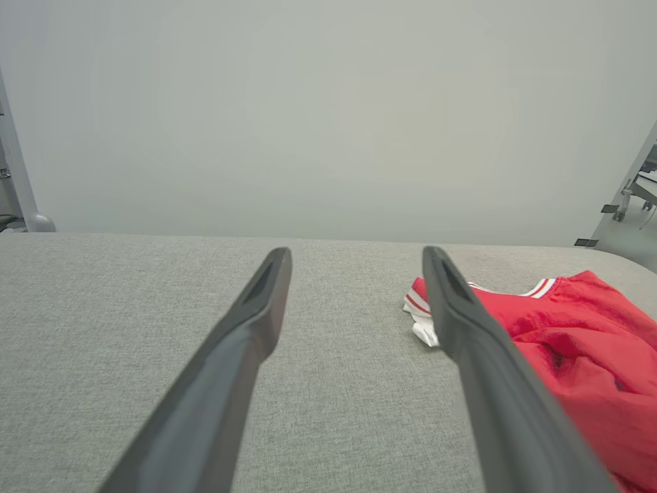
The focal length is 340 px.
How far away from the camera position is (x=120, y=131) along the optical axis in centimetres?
55.4

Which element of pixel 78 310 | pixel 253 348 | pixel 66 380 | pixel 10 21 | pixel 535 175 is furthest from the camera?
pixel 535 175

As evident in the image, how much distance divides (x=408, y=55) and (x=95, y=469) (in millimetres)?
606

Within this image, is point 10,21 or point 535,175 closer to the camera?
point 10,21

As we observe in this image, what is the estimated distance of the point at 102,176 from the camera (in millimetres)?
592

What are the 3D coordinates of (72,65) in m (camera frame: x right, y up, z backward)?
(-0.389, 0.275, -0.497)

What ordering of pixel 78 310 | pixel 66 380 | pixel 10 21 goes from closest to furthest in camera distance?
pixel 66 380 < pixel 78 310 < pixel 10 21

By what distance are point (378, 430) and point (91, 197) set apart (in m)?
0.64

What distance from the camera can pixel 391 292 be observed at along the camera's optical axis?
35.2cm

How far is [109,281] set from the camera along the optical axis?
12.44 inches

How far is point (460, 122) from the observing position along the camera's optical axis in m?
0.59

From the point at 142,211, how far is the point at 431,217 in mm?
567

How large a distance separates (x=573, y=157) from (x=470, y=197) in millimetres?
223

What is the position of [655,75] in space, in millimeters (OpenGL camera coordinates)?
(616, 322, -563)

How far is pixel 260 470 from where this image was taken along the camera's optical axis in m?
0.19

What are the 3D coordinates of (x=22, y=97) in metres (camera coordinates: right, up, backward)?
(-0.482, 0.234, -0.515)

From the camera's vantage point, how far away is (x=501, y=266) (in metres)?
0.45

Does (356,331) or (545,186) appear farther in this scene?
(545,186)

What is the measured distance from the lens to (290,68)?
52.1 cm

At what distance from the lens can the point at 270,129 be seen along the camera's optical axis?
1.871 feet

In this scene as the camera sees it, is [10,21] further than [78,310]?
Yes

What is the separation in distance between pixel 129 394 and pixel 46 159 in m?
0.55

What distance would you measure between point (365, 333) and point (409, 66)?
17.86 inches
